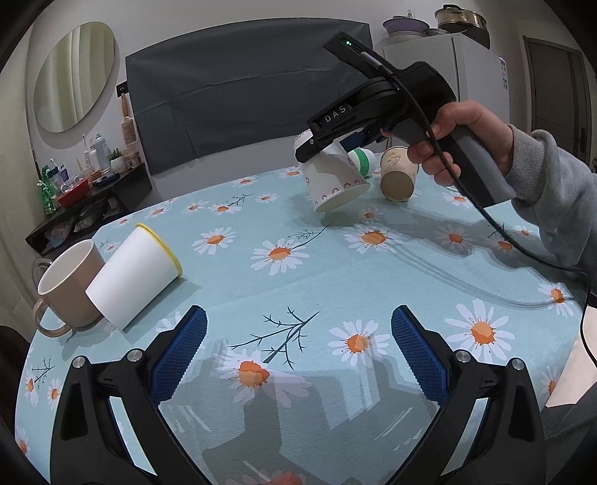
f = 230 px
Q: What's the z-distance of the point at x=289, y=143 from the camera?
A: Estimated at 98.4 centimeters.
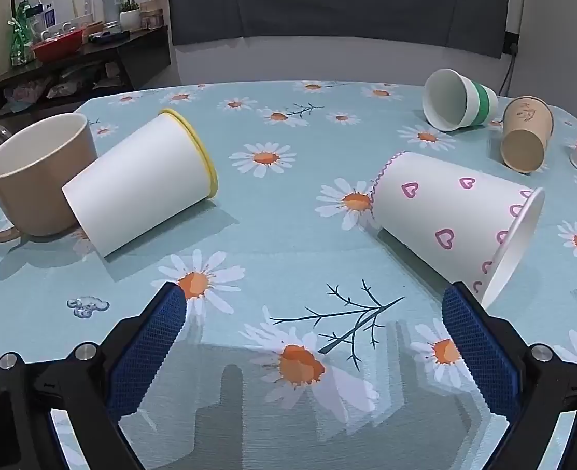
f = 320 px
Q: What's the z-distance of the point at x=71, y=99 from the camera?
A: Estimated at 69.0 centimeters.
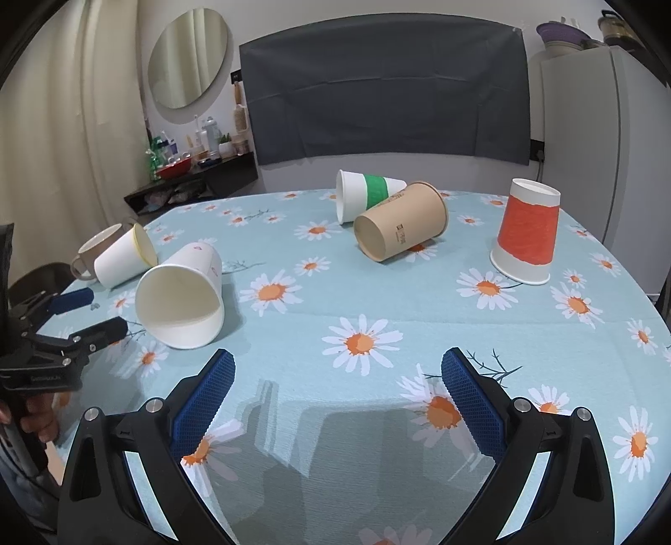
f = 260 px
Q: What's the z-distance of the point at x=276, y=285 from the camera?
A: Estimated at 24.7 centimeters.
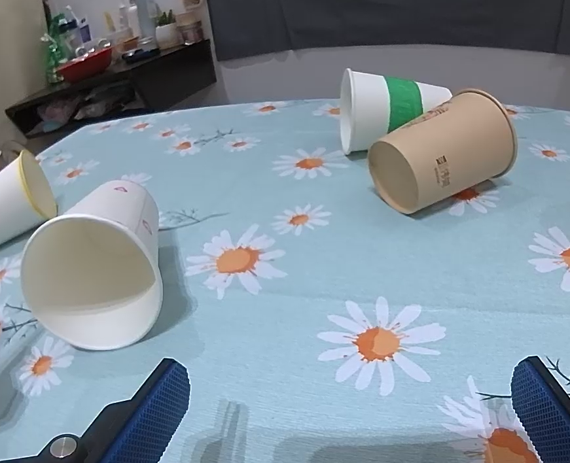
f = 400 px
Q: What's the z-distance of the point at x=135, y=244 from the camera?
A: Estimated at 18.1 centimeters.
